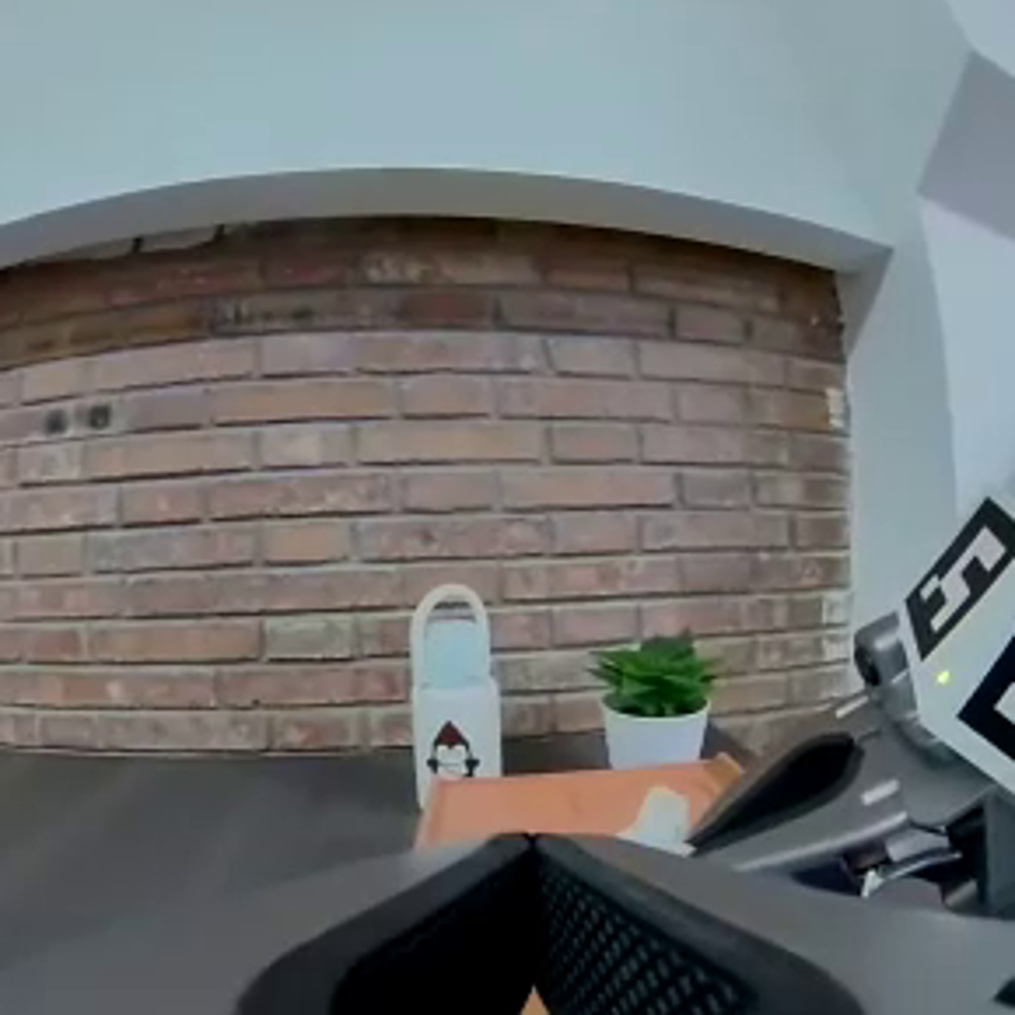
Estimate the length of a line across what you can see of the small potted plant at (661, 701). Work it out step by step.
Real span ≈ 10.8 cm
Edges: (602, 710), (709, 694)
Apparent span = sqrt((709 - 602)^2 + (710 - 694)^2) = 108 px
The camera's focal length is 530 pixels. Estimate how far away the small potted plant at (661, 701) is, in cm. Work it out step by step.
Depth = focal length * real span / apparent span = 530 * 10.8 / 108 = 53.0 cm
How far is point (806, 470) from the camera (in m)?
0.751
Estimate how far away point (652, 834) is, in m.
0.221
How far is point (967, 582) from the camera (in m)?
0.142
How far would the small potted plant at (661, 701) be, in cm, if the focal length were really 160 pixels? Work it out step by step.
Depth = focal length * real span / apparent span = 160 * 10.8 / 108 = 16.0 cm
